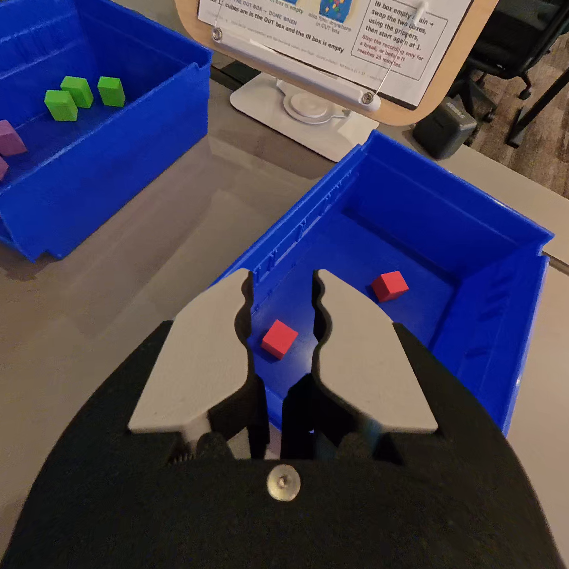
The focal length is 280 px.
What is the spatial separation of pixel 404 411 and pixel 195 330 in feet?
0.21

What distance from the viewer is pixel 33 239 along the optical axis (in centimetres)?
25.0

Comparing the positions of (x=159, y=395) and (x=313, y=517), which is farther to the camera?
(x=159, y=395)

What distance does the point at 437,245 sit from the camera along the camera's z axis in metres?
0.35

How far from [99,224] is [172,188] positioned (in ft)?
0.32

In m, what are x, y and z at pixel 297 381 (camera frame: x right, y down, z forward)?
(0.012, 0.096, 0.271)

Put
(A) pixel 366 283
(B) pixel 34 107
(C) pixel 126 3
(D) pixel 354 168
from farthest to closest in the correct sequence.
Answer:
1. (C) pixel 126 3
2. (B) pixel 34 107
3. (A) pixel 366 283
4. (D) pixel 354 168

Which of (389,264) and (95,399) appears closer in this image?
(95,399)

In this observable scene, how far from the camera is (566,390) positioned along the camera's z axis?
0.31m

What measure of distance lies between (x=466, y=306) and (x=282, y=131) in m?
0.36

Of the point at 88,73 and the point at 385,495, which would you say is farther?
the point at 88,73

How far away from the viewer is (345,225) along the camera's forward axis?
37.5cm

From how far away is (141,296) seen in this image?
0.29 metres

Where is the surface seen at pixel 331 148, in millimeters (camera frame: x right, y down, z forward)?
(73, -212, 441)

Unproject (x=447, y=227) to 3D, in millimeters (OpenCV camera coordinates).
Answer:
(192, -67, 329)

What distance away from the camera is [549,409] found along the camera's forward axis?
0.982 feet

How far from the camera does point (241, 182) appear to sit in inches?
15.08

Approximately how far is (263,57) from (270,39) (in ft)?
0.09

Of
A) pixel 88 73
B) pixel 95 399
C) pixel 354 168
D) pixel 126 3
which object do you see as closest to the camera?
pixel 95 399

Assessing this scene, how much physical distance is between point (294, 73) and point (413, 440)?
1.260ft

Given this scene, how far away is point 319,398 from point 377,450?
0.68 inches

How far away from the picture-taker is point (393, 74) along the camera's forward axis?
317 mm

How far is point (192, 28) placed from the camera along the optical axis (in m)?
0.35
